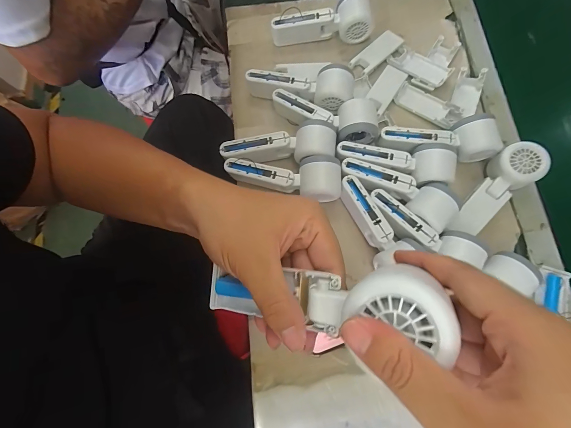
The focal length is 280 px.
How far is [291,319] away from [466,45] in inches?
21.78

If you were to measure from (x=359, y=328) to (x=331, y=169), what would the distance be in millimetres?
266

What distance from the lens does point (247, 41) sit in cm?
49.8

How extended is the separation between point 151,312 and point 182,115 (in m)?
0.357

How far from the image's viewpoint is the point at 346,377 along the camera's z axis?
36.1 cm

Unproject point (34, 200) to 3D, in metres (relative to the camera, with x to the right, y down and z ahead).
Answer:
(-0.271, -0.015, 0.301)

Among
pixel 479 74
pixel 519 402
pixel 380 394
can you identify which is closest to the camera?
pixel 519 402

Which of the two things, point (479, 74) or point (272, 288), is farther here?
point (479, 74)

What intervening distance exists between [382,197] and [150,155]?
0.957ft

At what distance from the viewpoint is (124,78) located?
0.619 metres

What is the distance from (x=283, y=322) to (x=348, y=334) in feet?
0.153

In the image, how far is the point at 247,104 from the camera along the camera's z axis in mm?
471

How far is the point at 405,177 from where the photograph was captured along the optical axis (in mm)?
383

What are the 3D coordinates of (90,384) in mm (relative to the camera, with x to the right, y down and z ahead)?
(-256, 226, 367)

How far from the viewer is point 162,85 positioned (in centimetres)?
63.9

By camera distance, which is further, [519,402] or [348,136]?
[348,136]

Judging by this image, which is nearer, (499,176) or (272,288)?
(272,288)

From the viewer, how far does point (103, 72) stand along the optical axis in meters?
0.632

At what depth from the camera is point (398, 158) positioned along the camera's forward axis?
389 millimetres

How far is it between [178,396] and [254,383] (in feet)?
0.359

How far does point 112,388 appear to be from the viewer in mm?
372

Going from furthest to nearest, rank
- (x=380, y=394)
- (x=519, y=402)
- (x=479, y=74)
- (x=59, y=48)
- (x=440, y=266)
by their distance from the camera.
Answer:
1. (x=479, y=74)
2. (x=59, y=48)
3. (x=380, y=394)
4. (x=440, y=266)
5. (x=519, y=402)

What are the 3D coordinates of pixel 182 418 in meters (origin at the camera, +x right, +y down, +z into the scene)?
(-0.136, 0.269, 0.366)
